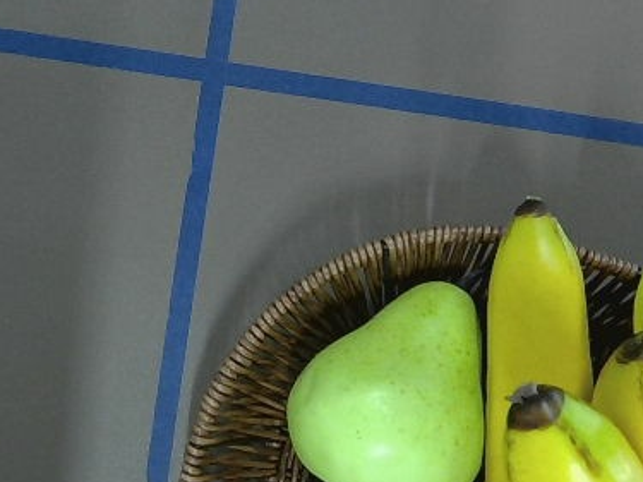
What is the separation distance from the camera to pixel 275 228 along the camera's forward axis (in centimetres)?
35.2

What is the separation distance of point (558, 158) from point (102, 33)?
0.210 metres

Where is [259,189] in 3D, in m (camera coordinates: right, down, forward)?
(-0.027, -0.023, 0.349)

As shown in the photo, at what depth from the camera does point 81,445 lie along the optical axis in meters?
0.349

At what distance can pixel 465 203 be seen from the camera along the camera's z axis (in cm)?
36.2

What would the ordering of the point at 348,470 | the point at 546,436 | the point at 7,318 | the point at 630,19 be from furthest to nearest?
the point at 630,19
the point at 7,318
the point at 348,470
the point at 546,436

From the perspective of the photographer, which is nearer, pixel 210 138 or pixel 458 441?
pixel 458 441

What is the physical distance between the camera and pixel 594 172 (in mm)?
369

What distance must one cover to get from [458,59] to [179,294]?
6.39 inches

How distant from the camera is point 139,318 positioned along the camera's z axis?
348 millimetres

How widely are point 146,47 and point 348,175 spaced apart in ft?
0.346

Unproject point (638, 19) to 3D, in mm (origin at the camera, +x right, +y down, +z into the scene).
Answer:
(141, -99, 365)

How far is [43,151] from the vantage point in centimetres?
33.6

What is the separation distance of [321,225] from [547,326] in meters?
0.109

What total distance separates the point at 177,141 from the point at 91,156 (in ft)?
0.125

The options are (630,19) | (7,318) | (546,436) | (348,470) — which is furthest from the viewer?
(630,19)

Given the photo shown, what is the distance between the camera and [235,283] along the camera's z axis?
35.2 cm

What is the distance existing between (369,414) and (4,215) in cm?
17.8

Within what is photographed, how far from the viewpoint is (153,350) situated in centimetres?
35.0

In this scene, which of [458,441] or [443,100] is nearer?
[458,441]

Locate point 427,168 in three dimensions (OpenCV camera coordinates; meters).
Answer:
(0.047, -0.032, 0.359)

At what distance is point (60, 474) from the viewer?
0.349 meters
